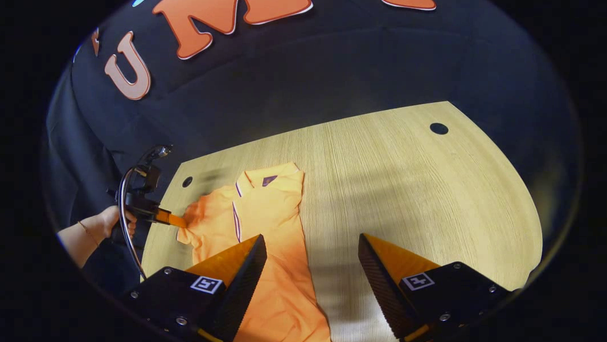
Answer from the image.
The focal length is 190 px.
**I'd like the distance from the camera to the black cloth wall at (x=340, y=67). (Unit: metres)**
0.370 m.

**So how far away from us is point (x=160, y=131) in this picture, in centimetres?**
52.0 cm.

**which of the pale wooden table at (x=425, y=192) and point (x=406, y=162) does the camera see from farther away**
Point (x=406, y=162).

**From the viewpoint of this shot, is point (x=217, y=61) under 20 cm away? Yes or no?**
No.

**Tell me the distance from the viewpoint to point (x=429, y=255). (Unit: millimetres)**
205 mm.

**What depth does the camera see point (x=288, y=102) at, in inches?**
18.7 in.

